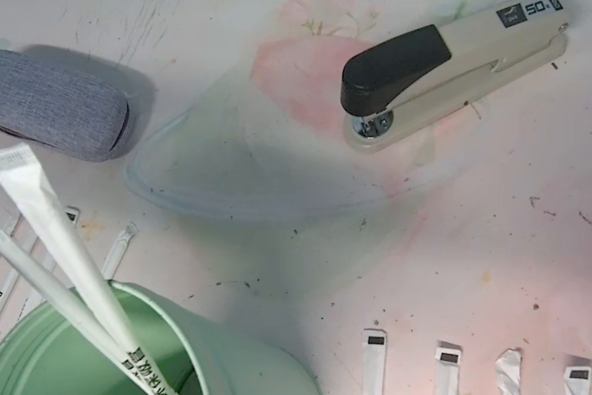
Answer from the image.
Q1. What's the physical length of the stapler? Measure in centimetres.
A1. I'd put the stapler at 14.7 cm.

